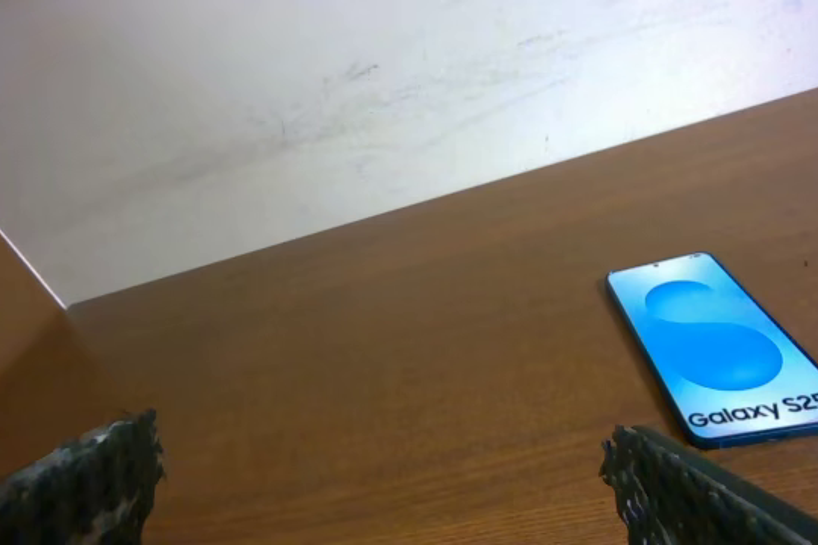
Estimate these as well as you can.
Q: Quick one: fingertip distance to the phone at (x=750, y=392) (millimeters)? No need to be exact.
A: ~251 millimeters.
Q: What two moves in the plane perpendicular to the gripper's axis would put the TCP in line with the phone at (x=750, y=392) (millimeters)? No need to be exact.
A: Right: 189 millimeters / down: 98 millimeters.
